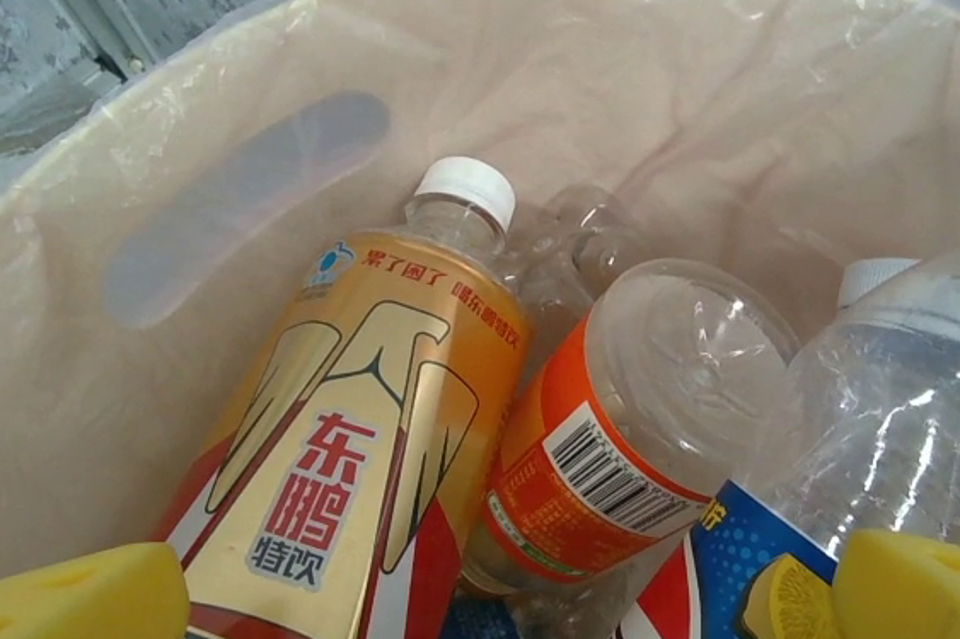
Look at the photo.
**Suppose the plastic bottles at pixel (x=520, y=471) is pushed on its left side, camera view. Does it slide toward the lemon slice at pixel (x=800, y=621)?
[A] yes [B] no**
[A] yes

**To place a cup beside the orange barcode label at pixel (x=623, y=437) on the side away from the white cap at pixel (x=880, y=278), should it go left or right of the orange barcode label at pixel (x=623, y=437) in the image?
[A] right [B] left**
[B] left

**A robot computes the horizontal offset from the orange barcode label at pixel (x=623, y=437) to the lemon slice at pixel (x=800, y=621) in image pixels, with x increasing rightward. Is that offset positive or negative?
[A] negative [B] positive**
[B] positive

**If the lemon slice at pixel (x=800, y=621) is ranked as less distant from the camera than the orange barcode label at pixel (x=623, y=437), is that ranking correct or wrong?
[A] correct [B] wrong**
[A] correct

